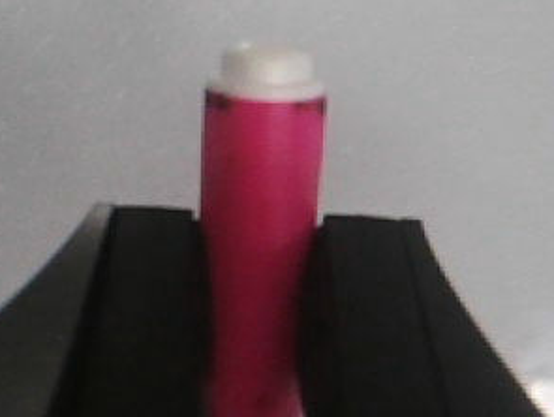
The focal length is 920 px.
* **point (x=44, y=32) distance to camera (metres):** 0.17
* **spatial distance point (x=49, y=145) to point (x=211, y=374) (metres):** 0.07
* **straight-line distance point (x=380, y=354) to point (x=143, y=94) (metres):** 0.09
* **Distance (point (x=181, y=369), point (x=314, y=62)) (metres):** 0.09
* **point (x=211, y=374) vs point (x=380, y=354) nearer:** point (x=380, y=354)
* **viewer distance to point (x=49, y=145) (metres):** 0.17
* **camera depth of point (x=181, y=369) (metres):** 0.09
